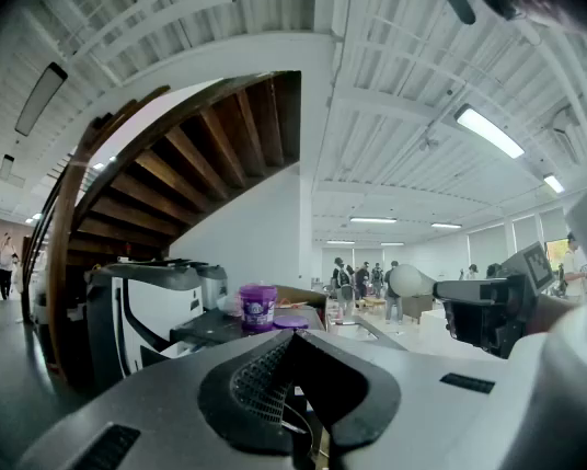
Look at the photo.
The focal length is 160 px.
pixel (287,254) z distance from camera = 199 centimeters
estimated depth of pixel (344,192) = 290 centimeters
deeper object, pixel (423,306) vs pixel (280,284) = pixel (423,306)
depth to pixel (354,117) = 150 centimeters
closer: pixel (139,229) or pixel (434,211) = pixel (139,229)
